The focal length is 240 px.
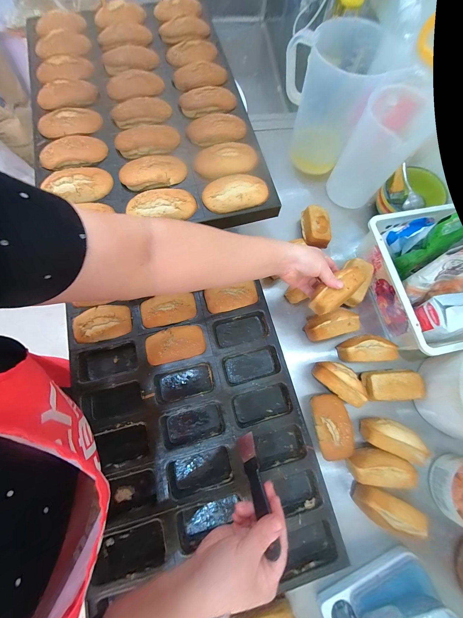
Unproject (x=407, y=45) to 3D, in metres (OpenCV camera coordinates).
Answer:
(0.366, -0.545, 0.492)

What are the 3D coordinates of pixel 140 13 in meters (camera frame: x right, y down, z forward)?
(-0.207, -0.671, 0.539)

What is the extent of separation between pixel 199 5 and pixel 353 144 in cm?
48.2

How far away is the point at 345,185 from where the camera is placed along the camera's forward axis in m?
0.594

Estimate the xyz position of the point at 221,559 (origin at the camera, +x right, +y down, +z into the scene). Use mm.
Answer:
(-10, 258, 244)

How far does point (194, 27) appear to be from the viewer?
505 millimetres

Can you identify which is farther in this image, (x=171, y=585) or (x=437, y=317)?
(x=437, y=317)

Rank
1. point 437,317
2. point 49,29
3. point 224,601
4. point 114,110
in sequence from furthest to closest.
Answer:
point 49,29, point 114,110, point 437,317, point 224,601

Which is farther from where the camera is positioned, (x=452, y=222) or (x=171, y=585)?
(x=452, y=222)

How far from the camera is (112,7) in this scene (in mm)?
529

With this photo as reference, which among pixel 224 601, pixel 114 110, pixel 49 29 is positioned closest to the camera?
pixel 224 601

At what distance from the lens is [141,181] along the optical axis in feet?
1.304

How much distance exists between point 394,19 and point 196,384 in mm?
835

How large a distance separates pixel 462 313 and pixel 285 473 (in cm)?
40.5

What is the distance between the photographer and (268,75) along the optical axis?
120.2 centimetres

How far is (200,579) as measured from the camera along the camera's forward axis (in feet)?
0.782

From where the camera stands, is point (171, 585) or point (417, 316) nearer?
point (171, 585)

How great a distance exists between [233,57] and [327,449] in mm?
1785

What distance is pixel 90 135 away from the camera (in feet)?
1.429

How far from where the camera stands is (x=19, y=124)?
50.44 inches

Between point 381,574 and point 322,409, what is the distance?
258mm

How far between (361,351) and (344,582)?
380 mm

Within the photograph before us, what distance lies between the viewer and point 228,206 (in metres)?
0.391
